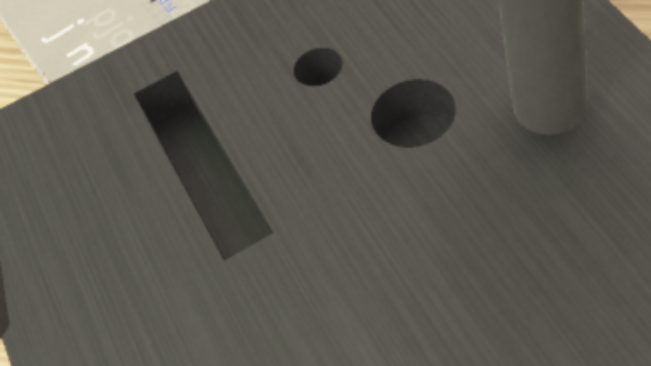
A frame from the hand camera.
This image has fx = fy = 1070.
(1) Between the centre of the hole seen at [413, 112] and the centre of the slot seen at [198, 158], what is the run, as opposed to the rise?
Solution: Approx. 0.051 m
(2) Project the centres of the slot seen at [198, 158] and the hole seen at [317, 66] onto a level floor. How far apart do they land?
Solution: Approx. 0.036 m
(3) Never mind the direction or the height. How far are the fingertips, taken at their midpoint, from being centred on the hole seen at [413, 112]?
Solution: Approx. 0.087 m
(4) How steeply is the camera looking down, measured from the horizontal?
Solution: Approx. 53 deg
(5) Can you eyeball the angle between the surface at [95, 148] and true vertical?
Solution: Approx. 90 deg
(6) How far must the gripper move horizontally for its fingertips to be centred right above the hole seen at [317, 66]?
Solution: Approx. 0.109 m
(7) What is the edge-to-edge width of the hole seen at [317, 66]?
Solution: Approx. 0.012 m
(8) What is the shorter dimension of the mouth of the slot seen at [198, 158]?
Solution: Approx. 0.012 m
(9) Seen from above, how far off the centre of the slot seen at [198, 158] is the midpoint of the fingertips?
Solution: Approx. 0.100 m
